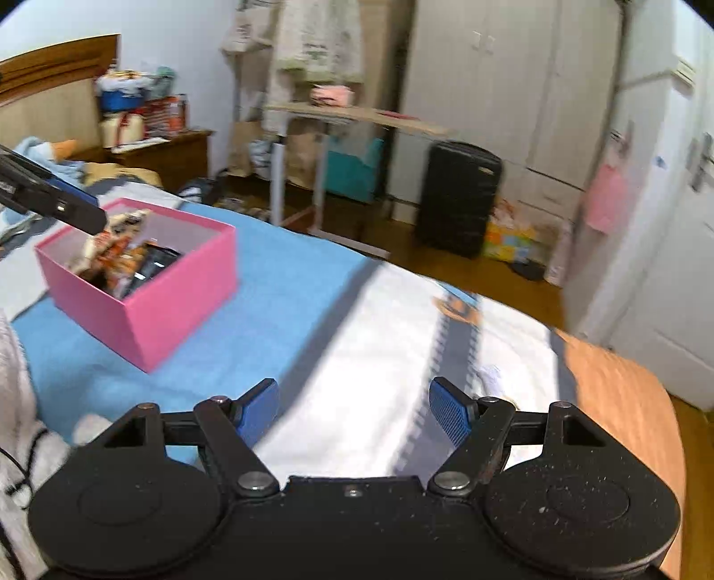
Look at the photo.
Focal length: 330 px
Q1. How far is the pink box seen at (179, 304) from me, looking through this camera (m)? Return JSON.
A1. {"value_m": 0.363}

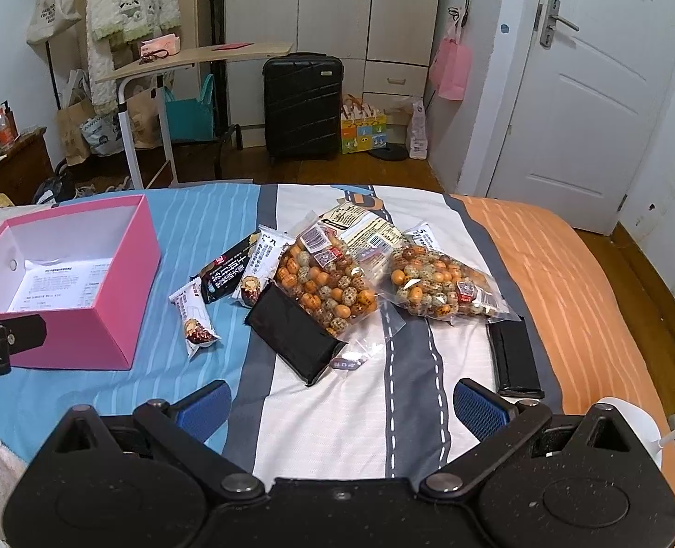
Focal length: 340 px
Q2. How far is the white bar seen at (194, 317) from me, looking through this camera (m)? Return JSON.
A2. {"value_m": 0.360}

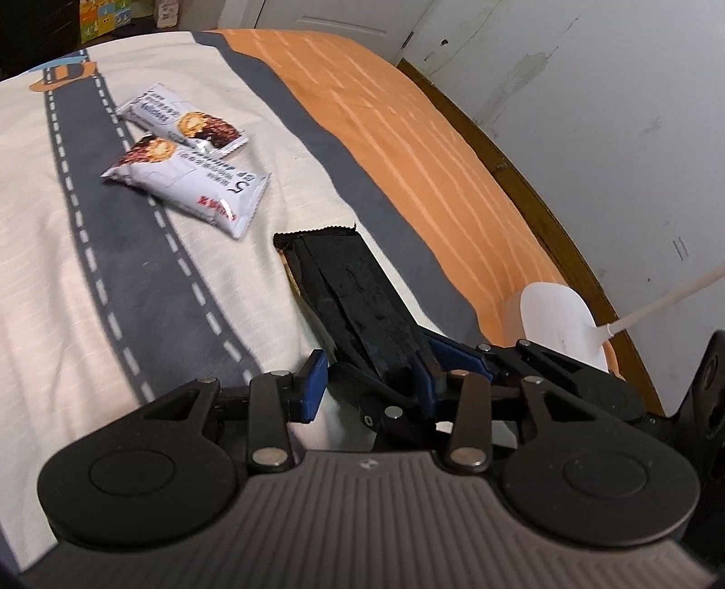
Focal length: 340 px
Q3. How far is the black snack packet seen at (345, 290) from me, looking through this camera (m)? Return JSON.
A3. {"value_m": 0.173}

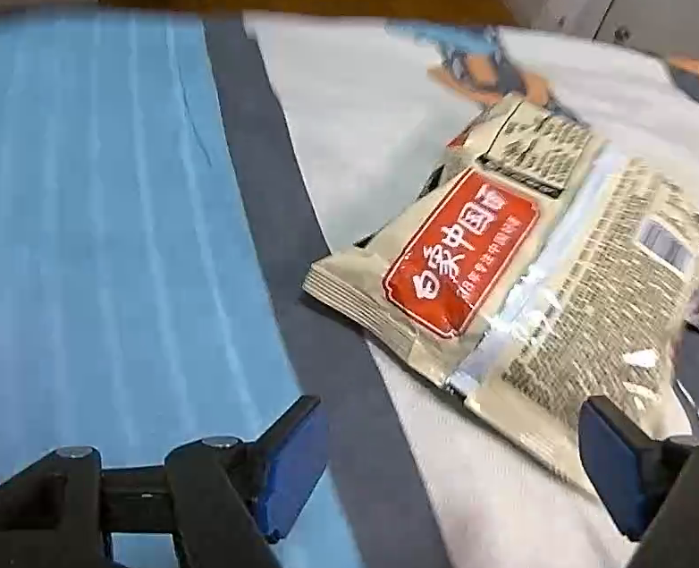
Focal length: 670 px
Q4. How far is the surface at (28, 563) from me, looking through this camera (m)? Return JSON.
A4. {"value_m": 0.066}

